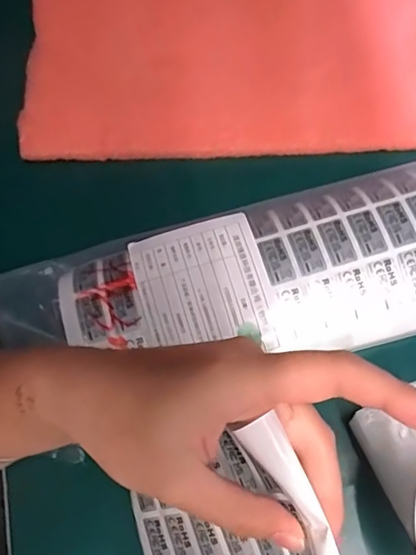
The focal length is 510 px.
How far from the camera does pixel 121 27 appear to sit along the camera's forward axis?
0.433 m

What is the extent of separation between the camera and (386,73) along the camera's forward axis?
0.384 metres

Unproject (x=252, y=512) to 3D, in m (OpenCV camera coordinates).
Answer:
(0.017, 0.090, 0.179)

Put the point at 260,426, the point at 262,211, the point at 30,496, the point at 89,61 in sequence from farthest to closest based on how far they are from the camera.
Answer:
the point at 89,61 > the point at 262,211 > the point at 30,496 > the point at 260,426

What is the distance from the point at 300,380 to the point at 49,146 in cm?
28.1

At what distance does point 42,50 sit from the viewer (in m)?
0.429

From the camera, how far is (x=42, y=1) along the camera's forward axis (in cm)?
44.5

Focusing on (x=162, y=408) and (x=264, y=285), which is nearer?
(x=162, y=408)

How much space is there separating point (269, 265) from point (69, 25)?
0.836ft

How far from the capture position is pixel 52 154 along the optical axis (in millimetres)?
385

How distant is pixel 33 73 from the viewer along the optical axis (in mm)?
420

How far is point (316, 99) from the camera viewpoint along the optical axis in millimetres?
385

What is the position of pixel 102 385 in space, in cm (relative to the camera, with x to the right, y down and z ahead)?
(-4.0, 4.3, 19.7)

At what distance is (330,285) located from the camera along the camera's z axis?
296mm

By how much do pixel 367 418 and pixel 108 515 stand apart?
0.550 ft

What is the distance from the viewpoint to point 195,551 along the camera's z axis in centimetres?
22.9

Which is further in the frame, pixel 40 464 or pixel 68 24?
pixel 68 24

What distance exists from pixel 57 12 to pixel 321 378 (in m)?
0.383

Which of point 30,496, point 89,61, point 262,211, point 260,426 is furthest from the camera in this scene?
point 89,61

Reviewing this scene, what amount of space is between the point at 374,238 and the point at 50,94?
0.255m

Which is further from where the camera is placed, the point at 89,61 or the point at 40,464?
the point at 89,61

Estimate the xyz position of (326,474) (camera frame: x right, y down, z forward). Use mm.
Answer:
(46, 76, 180)

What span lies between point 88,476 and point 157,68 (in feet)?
0.970
